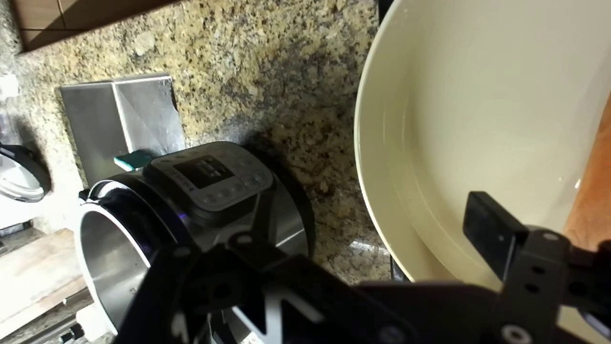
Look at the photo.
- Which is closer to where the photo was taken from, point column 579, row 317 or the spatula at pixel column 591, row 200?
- the spatula at pixel column 591, row 200
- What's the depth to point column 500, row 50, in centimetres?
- 22.1 cm
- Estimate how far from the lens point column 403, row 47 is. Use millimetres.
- 230 mm
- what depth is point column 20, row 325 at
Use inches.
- 30.2 in
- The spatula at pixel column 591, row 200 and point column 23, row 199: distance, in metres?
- 1.416 m
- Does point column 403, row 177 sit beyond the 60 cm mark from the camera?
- no
